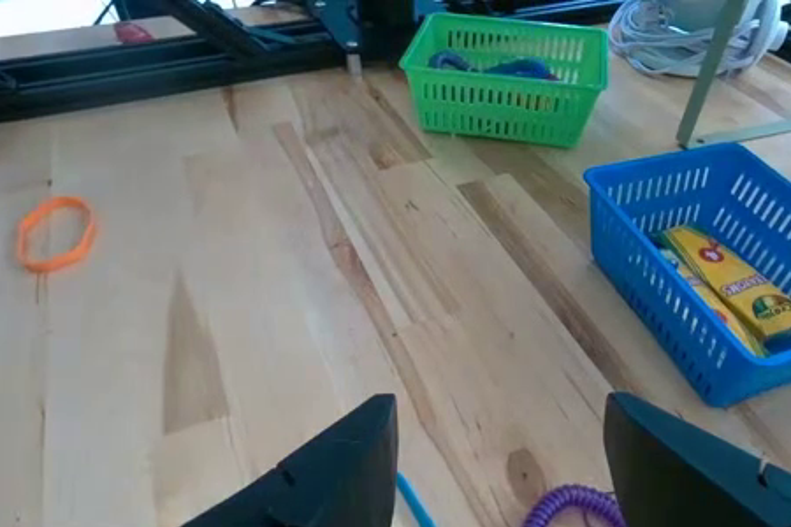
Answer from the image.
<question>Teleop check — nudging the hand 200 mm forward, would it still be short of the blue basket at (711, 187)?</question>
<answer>yep</answer>
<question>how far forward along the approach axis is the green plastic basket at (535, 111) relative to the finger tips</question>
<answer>0.361 m forward.</answer>
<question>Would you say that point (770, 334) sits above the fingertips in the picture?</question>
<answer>Yep.</answer>
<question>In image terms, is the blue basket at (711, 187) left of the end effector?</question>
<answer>nope</answer>
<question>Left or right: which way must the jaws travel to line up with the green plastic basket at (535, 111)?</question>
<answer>The answer is right.</answer>
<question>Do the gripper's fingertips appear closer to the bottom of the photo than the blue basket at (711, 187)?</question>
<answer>Yep.</answer>
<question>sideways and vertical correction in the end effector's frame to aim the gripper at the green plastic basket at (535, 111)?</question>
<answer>You'd move 0.047 m right and 0.048 m up.</answer>
